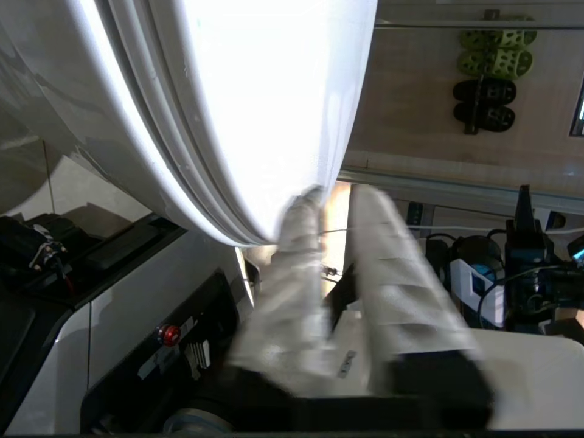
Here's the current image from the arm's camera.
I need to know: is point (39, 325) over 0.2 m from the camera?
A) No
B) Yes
B)
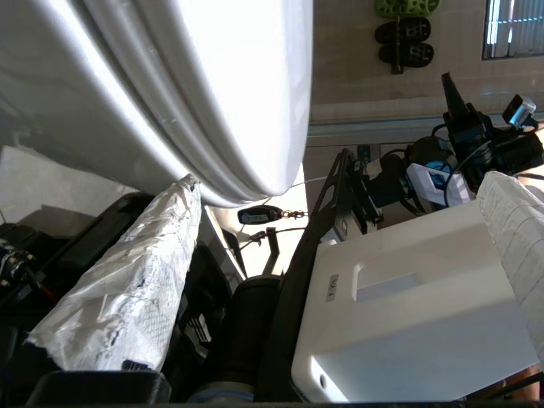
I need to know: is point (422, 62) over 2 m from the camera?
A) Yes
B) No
B)
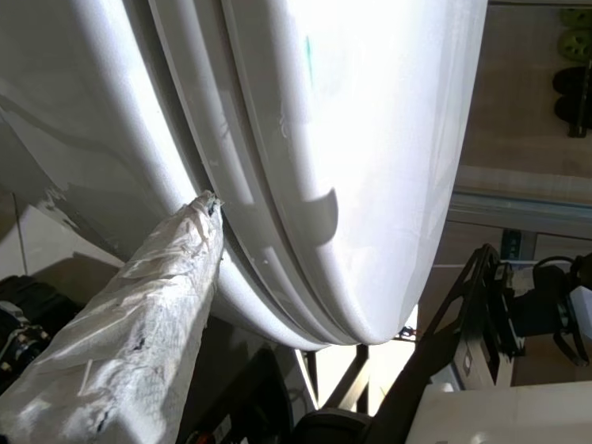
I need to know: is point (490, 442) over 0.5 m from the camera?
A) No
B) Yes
A)
